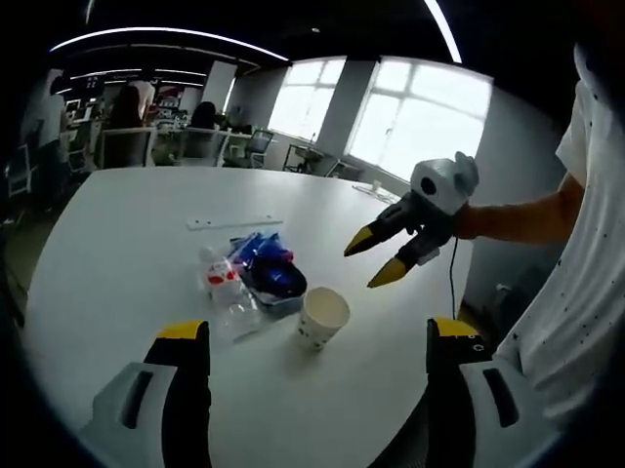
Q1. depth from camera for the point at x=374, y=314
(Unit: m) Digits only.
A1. 0.39

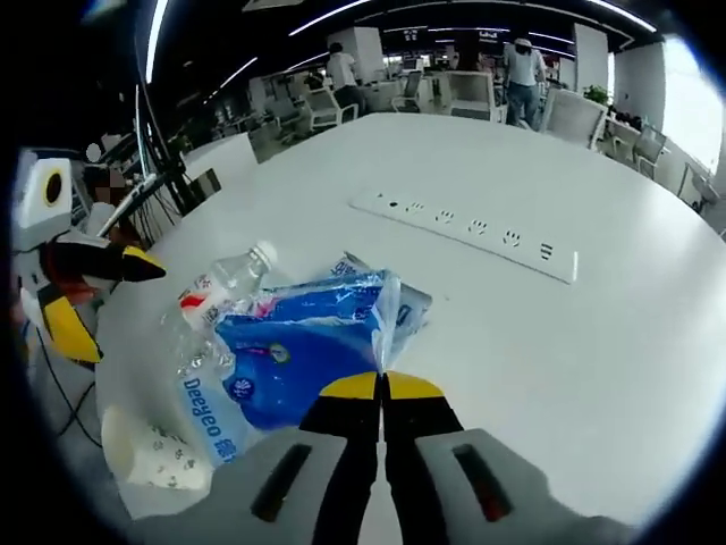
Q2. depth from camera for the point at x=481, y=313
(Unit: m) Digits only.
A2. 0.18

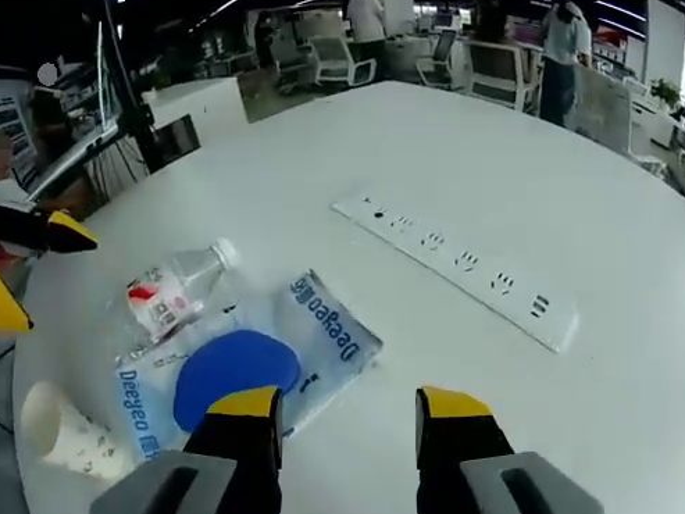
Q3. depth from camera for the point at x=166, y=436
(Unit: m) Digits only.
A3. 0.16

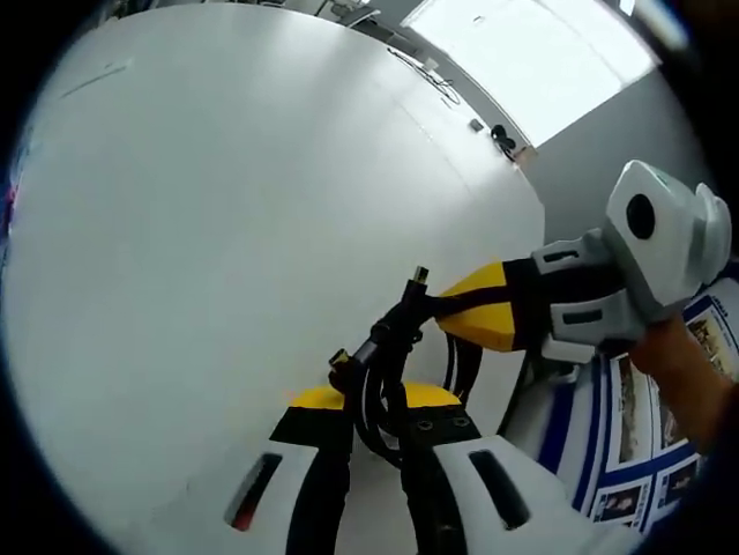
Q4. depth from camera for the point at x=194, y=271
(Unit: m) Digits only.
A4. 0.10

